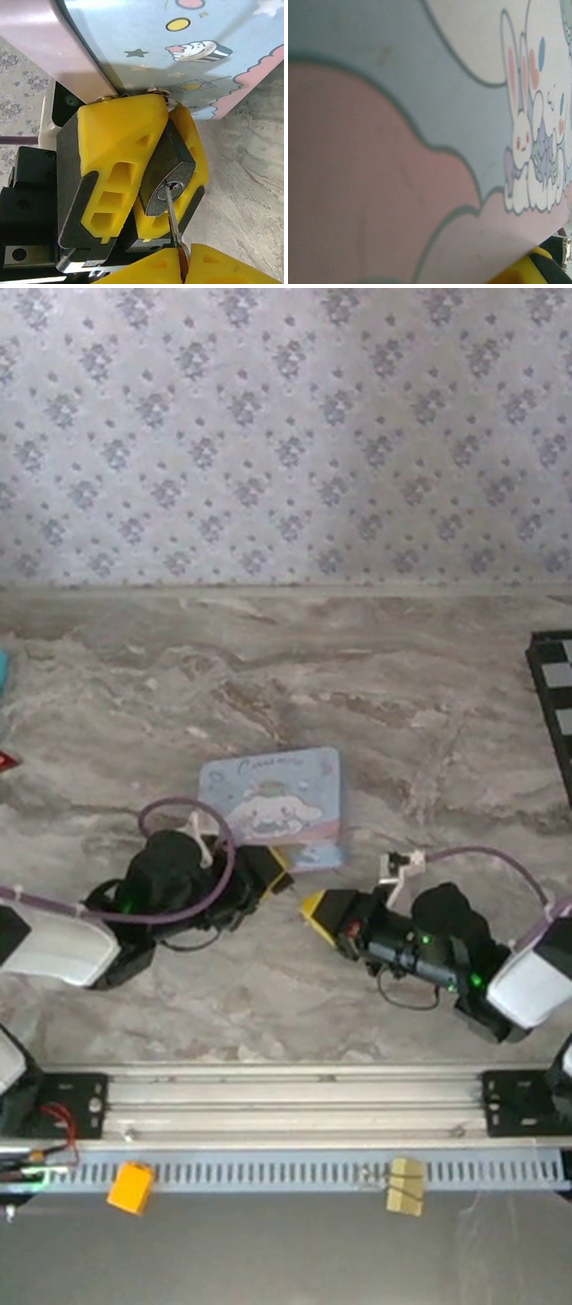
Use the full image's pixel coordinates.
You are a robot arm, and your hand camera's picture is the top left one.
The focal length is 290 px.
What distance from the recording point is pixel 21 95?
71.2 cm

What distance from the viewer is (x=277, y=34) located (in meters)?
0.074

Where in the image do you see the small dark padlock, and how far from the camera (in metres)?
(168, 169), 0.107 metres

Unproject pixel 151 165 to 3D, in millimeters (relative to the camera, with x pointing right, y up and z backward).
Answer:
(4, -9, -115)

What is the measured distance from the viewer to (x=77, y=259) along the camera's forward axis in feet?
0.428

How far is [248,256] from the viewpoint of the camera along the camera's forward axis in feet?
0.623

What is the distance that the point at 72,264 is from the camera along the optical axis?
131 millimetres

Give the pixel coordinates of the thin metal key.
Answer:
[173,219]

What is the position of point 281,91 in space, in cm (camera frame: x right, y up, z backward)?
(7.1, 2.6, -14.1)

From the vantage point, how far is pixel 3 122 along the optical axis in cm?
69.8

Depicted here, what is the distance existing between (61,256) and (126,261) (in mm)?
33

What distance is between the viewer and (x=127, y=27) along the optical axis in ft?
0.228

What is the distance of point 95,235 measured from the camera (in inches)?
4.98

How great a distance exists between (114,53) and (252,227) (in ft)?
0.493

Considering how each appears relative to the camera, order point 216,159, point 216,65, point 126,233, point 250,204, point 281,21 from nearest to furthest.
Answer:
point 281,21 → point 216,65 → point 126,233 → point 250,204 → point 216,159

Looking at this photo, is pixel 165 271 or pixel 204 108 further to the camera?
pixel 204 108

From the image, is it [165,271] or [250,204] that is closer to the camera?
[165,271]

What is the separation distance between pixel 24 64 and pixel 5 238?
2.152ft

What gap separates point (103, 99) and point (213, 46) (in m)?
0.057
